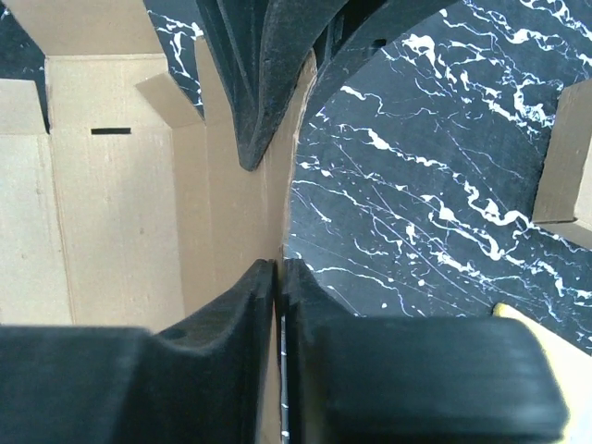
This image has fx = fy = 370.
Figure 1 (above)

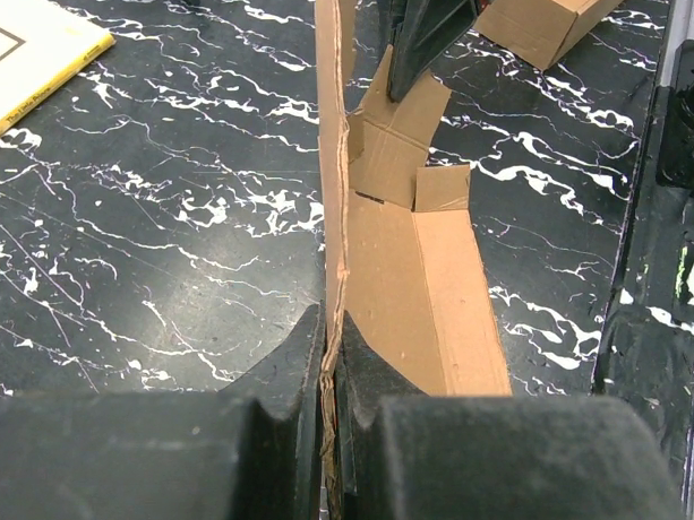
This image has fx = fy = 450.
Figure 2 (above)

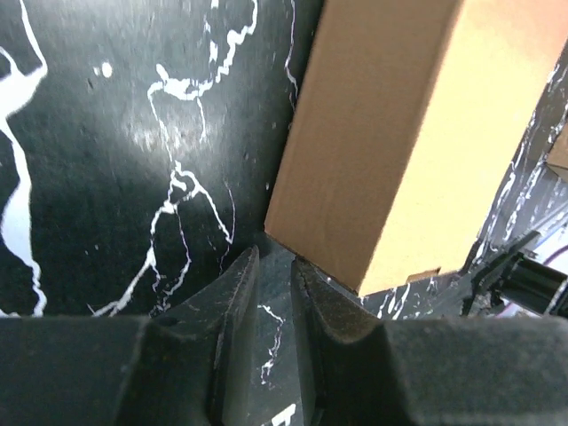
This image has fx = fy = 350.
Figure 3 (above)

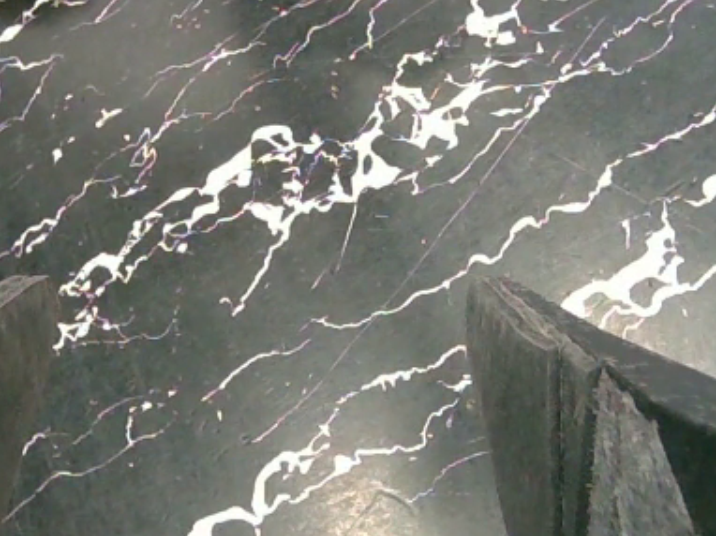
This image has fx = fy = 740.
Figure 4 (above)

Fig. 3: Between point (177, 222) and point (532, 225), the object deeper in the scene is point (532, 225).
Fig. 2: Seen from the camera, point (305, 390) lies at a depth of 8.0 cm.
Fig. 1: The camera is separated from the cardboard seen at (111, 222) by 28.2 cm.
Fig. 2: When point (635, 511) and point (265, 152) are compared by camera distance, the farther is point (265, 152).
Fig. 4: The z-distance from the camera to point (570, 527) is 10.8 cm.
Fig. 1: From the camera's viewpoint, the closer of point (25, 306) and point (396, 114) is point (25, 306).
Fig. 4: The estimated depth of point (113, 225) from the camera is 35.5 cm.
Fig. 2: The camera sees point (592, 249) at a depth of 37.2 cm.
